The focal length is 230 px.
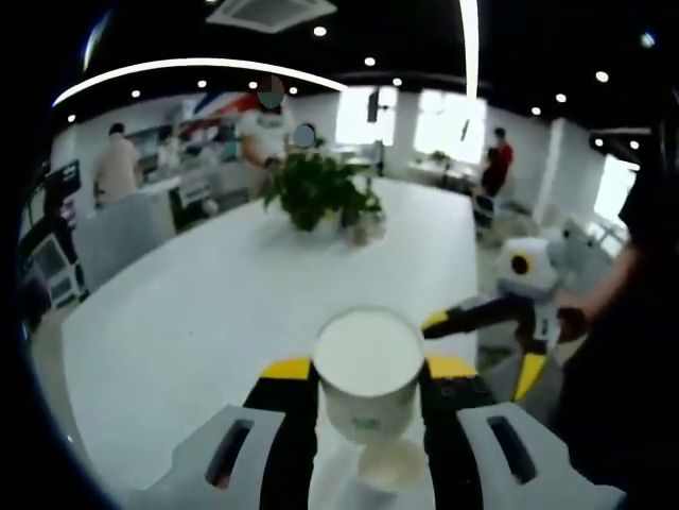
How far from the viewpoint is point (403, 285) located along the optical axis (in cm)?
62.6

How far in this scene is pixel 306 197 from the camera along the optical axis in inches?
25.62

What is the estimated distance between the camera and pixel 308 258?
2.313 ft

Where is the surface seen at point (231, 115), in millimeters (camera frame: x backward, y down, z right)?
(-3709, -3338, -2995)

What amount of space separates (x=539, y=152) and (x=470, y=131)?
5.513 ft

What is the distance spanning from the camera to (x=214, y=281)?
56.0 centimetres

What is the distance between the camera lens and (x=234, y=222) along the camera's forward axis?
917 millimetres

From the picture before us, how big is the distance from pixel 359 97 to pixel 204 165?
4212 mm

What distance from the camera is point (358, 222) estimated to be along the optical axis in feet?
2.553

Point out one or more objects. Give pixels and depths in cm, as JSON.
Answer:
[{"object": "table", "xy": [212, 319], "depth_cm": 44.1}, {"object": "green potted plant", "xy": [318, 191], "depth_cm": 65.1}]

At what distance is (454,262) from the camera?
0.752 meters

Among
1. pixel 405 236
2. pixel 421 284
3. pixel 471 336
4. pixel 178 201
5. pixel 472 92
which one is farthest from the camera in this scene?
pixel 472 92

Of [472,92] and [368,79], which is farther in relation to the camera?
[368,79]

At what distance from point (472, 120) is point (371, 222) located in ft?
15.814

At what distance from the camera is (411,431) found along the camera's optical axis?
11.18 inches

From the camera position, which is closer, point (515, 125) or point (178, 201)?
point (178, 201)

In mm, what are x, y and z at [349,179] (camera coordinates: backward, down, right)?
(-706, -270, -43)

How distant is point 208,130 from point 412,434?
216.36 inches
